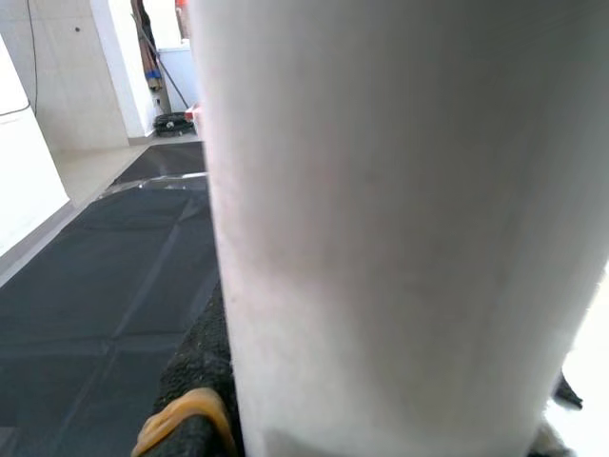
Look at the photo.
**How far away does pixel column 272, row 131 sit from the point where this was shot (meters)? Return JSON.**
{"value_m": 0.048}

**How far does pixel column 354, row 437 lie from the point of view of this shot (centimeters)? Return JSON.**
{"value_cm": 6.0}

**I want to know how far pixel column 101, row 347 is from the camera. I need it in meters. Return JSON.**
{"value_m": 0.315}

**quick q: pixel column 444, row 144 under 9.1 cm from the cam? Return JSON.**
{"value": true}

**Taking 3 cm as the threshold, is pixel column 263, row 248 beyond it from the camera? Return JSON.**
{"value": true}

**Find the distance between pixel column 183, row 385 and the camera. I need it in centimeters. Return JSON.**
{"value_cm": 6.5}

